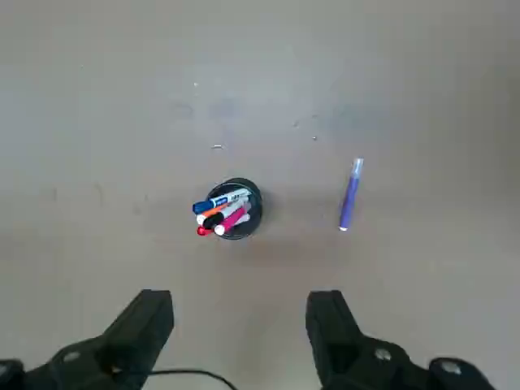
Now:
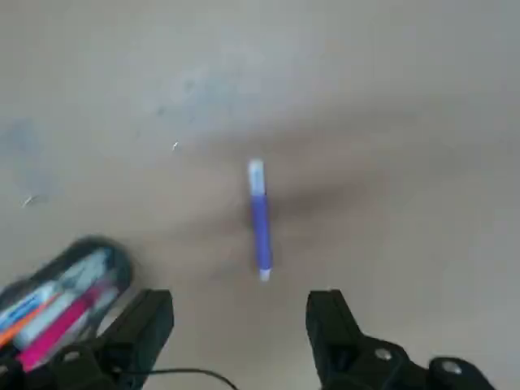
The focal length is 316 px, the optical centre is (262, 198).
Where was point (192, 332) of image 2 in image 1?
[282, 260]
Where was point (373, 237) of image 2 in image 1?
[414, 224]
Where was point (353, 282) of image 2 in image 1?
[395, 251]
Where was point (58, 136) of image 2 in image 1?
[250, 113]
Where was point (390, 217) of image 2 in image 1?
[427, 213]
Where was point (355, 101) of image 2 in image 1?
[424, 140]
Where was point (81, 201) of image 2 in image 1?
[247, 155]
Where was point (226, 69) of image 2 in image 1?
[359, 103]
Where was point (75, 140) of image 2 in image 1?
[258, 119]
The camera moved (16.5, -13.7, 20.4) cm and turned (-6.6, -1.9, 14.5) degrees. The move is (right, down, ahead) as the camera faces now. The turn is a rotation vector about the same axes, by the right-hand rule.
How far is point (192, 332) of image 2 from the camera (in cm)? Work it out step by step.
Same point in image 1: (282, 260)
Lens distortion: small
Corrected for the turn = (282, 260) rotated by (6.6, 1.9, -14.5) degrees = (302, 215)
Shift in y = 215 - 332 = -117 px
Pixels from centre = 215 - 198 = 17 px
Depth = (focal length * move down - pixels from centre * move ahead) / shift = (316 * (-13.7) - 17 * 20.4) / (-117) = (-4329.2 - 346.8) / (-117) = -4676 / (-117) = 40.0 cm
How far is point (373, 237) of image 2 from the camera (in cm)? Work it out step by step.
Same point in image 1: (414, 224)
Lens distortion: small
Corrected for the turn = (414, 224) rotated by (6.6, 1.9, -14.5) degrees = (425, 147)
Shift in y = 147 - 237 = -90 px
Pixels from centre = 147 - 198 = -51 px
Depth = (focal length * move down - pixels from centre * move ahead) / shift = (316 * (-13.7) - (-51) * 20.4) / (-90) = (-4329.2 - (-1040.4)) / (-90) = -3288.8 / (-90) = 36.5 cm
